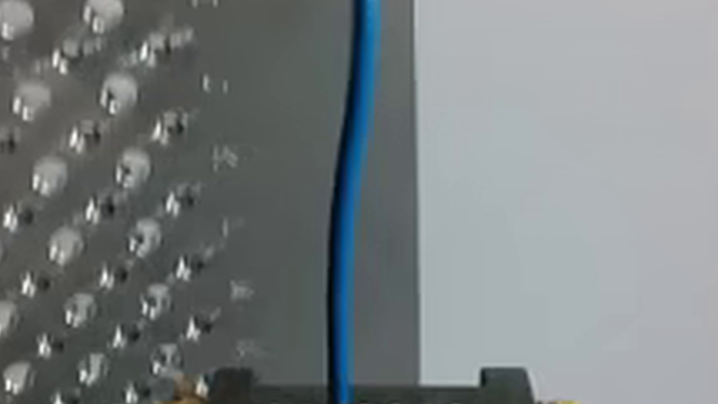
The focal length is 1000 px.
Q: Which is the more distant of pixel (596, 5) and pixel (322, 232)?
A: Of pixel (596, 5) and pixel (322, 232), the one with the larger depth is pixel (596, 5).
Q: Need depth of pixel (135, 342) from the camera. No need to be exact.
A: The photo places pixel (135, 342) at a depth of 11 inches.
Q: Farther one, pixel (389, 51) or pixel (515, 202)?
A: When pixel (389, 51) and pixel (515, 202) are compared by camera distance, the farther is pixel (515, 202).
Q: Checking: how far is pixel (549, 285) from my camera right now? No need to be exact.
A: The photo places pixel (549, 285) at a depth of 43 inches.
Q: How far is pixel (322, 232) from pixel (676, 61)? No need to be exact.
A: The distance separating pixel (322, 232) and pixel (676, 61) is roughly 32 inches.
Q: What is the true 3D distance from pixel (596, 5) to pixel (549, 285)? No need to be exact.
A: The segment joining pixel (596, 5) and pixel (549, 285) has a length of 12 inches.
